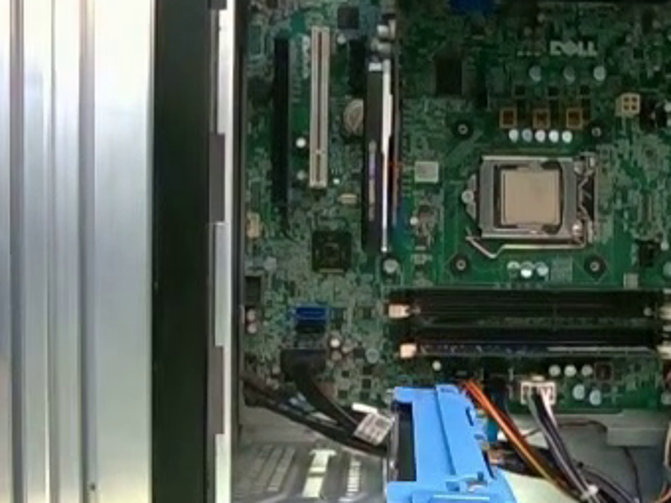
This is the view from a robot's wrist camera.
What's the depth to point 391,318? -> 16.8 inches.
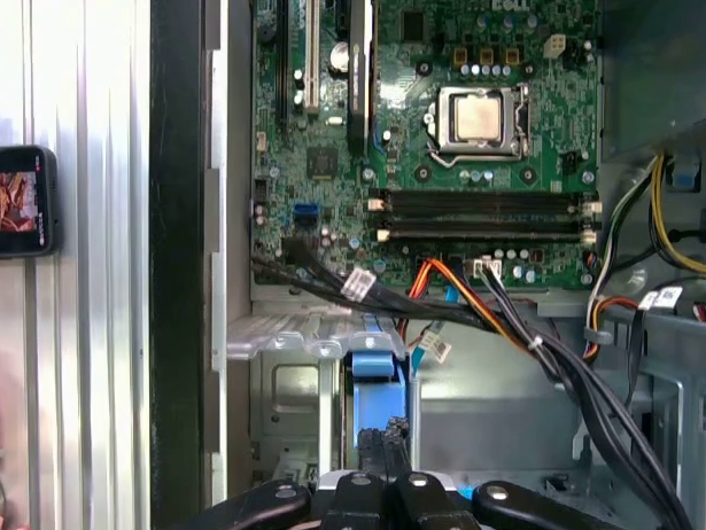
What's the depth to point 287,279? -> 10.8 inches.
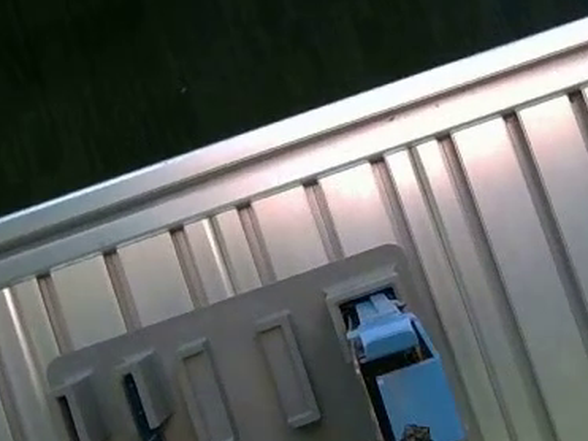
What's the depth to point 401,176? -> 13.7 inches.
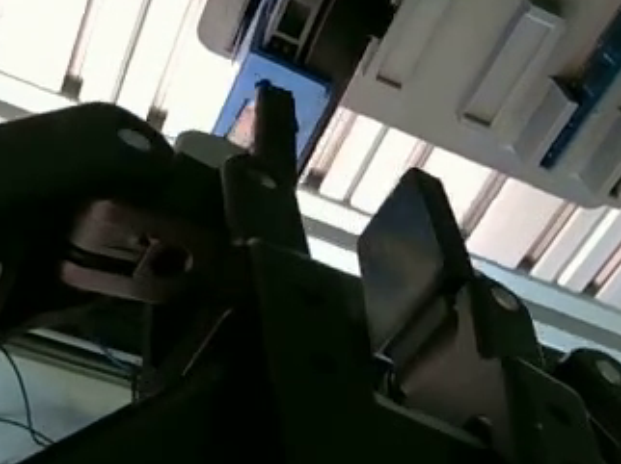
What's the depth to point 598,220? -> 14.9 inches.
